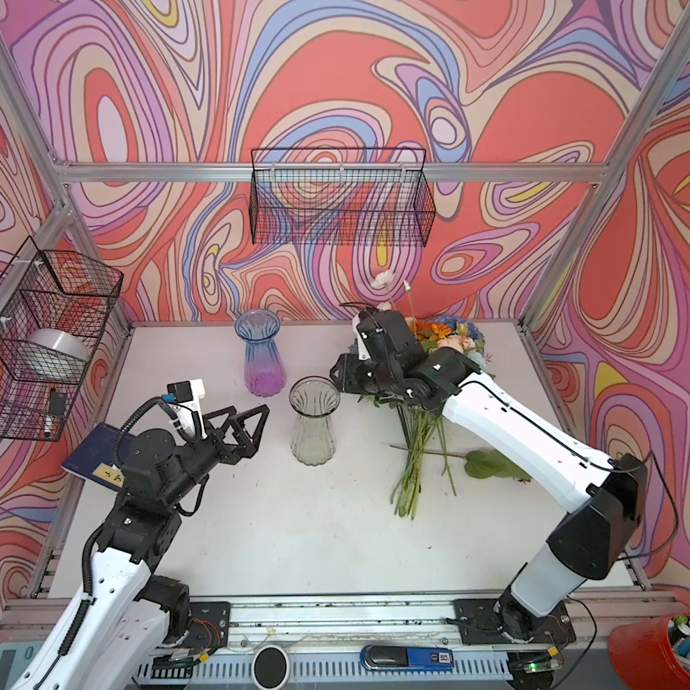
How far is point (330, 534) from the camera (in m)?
0.852
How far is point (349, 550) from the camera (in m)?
0.839
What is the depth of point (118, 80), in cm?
81.1
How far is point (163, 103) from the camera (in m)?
0.846
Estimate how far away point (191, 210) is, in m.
1.017
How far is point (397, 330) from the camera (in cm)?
58.4
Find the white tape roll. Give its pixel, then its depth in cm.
(57, 355), 71.3 cm
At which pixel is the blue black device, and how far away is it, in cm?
(379, 658), 66.5 cm
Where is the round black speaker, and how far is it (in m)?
(270, 664), 0.663 m
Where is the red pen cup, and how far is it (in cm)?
(683, 650), 66.6 cm
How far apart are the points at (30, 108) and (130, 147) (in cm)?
18.3
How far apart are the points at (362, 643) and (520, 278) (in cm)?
99.7
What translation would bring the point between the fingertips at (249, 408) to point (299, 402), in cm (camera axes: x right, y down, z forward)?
8.3, 0.2, 12.3
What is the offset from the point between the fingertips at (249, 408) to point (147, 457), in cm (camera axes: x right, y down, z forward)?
-10.4, 4.2, -18.7
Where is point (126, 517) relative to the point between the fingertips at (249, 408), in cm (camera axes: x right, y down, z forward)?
-13.7, 12.3, -17.1
